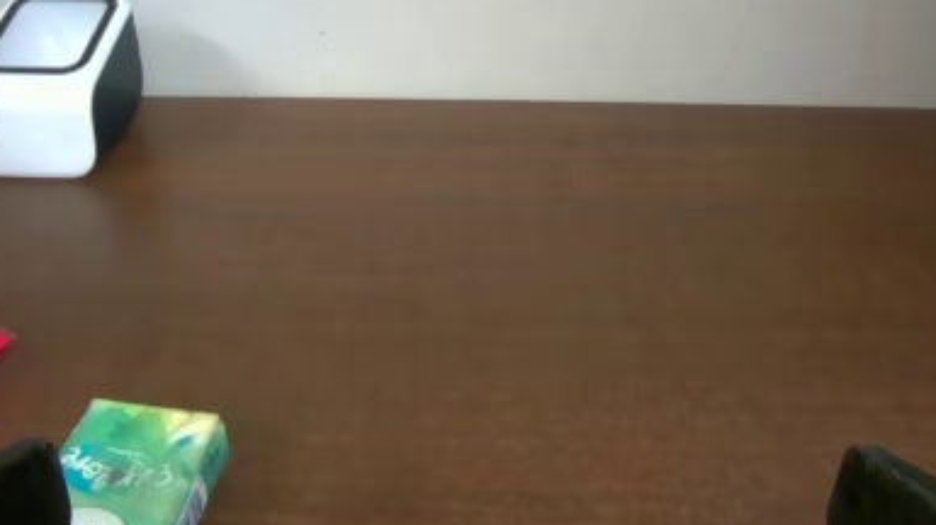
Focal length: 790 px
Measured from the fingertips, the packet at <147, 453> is 218 mm away.
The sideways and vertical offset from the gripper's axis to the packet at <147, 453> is 106 mm to the left and 127 mm down.
